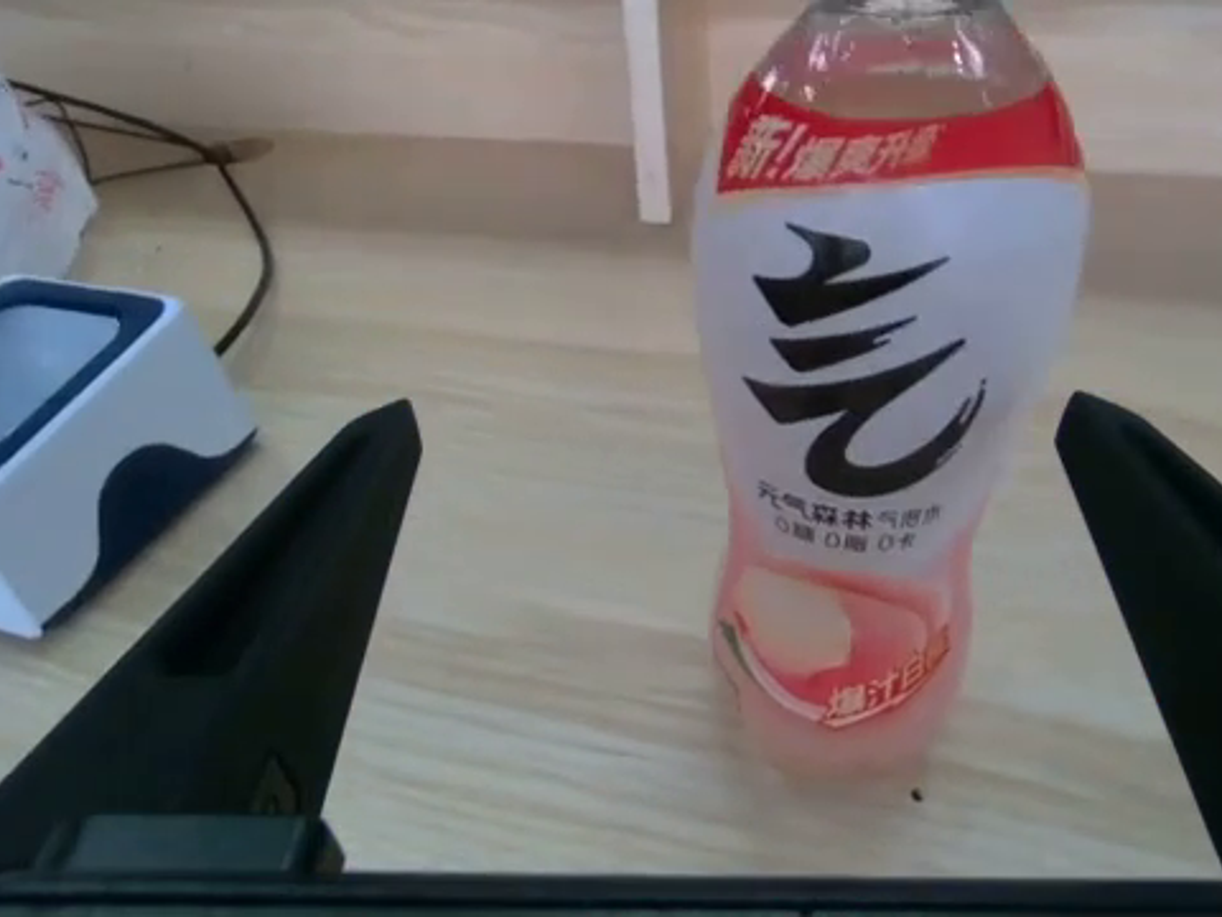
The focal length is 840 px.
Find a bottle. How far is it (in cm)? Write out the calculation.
Pixel: (877, 436)
Edge pixels: (711, 387), (1037, 387)
Size in pixels = 1037 - 711 = 326 px
Real size ≈ 5.3 cm
Depth = focal length * real size / size in pixels = 840 * 5.3 / 326 = 13.7 cm
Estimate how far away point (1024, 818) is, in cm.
21.7
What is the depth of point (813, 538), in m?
0.159
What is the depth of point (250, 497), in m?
0.331
